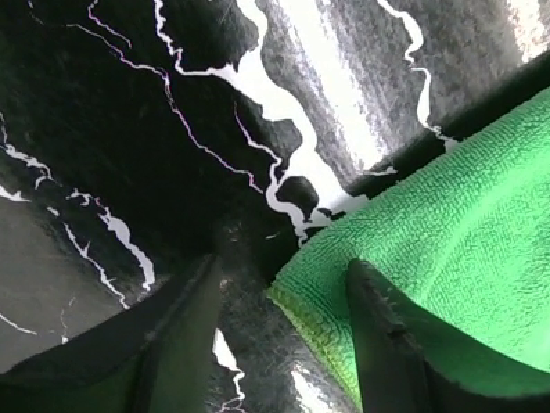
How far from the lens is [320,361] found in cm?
18.1

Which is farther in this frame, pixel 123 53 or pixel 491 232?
pixel 491 232

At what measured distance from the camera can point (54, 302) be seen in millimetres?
147

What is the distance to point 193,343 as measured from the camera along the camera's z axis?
0.360 ft

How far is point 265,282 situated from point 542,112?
0.296ft

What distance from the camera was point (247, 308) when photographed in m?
0.163

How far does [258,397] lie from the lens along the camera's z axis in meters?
0.182

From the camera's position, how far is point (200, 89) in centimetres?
12.9

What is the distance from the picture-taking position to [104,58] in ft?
0.397

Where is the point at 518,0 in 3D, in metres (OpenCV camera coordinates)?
(0.063, -0.053, 0.136)

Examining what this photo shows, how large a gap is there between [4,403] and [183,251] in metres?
0.103

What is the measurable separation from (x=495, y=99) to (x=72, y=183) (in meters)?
0.115

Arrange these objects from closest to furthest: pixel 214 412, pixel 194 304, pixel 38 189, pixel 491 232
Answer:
pixel 194 304 → pixel 38 189 → pixel 491 232 → pixel 214 412

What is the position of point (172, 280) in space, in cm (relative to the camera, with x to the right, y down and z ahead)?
(-2.3, 1.6, 12.0)

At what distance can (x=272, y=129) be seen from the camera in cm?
13.8

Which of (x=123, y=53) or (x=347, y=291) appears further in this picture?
(x=347, y=291)

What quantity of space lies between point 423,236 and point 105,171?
0.278 ft

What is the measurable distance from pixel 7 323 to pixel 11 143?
52mm

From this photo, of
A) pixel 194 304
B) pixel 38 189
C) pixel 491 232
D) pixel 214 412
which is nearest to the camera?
pixel 194 304

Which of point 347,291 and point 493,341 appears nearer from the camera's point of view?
point 347,291

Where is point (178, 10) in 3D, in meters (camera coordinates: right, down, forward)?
(-0.021, -0.043, 0.120)

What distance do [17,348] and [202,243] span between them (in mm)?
60

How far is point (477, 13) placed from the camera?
0.135m
